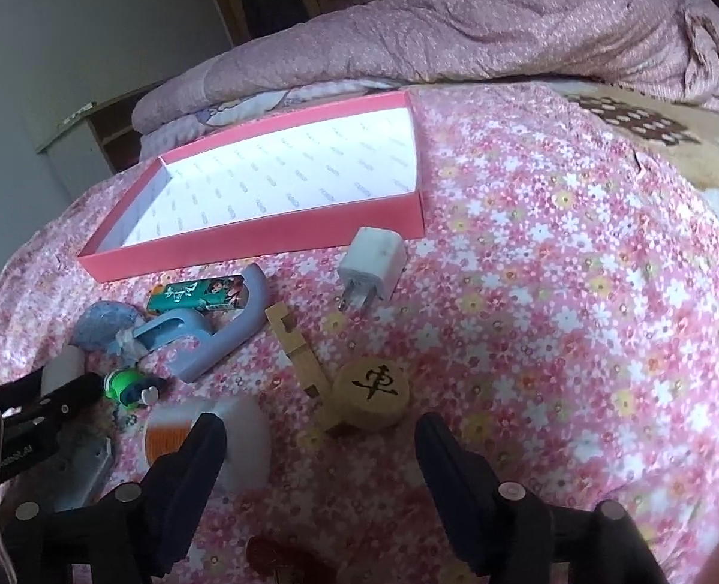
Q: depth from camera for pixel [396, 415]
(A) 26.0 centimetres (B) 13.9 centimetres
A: B
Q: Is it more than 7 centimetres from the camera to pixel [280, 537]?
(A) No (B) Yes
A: B
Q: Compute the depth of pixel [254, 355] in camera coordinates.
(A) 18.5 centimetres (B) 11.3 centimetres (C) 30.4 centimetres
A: A
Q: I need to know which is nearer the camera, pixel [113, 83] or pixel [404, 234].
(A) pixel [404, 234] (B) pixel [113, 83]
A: A
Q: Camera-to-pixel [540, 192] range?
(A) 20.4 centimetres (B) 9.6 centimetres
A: A
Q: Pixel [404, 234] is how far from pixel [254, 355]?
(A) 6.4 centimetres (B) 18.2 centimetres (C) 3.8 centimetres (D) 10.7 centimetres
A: D
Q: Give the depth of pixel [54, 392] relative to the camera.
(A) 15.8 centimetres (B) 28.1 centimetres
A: A
